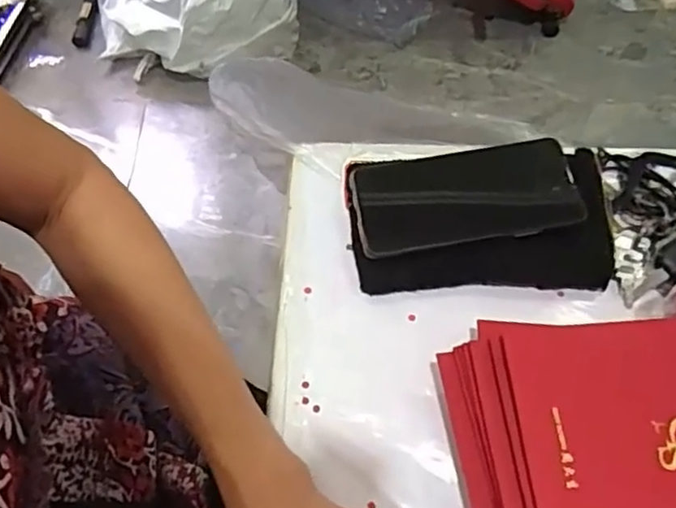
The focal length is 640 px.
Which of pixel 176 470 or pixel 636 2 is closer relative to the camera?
pixel 176 470

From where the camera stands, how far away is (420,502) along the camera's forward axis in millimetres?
421

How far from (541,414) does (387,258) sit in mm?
157

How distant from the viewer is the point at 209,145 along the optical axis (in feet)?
5.13

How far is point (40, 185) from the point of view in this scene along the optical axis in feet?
1.10

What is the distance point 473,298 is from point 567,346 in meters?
0.10

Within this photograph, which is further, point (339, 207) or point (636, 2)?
point (636, 2)

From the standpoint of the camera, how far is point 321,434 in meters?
0.44

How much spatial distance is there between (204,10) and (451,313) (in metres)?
1.27

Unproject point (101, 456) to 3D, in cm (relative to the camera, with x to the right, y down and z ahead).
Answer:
(-15.7, 13.4, 42.9)

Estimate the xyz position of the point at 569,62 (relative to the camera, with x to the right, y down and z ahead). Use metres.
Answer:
(0.590, -0.488, 1.623)

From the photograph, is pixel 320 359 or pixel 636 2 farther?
pixel 636 2

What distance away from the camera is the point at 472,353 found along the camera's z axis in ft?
1.33

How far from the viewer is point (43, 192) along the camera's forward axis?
1.112 feet

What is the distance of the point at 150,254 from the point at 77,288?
50 millimetres

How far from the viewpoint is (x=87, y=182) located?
13.97 inches

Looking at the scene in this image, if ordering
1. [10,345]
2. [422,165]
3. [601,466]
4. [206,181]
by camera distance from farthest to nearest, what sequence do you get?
1. [206,181]
2. [422,165]
3. [601,466]
4. [10,345]

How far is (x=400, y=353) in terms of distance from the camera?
464 millimetres

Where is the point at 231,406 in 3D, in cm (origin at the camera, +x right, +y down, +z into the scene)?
(-5.6, 8.0, 34.0)

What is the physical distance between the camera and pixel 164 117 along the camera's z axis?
161.5cm

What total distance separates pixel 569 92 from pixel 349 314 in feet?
4.15

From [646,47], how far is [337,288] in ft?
4.80

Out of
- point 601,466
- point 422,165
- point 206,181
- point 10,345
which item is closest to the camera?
point 10,345
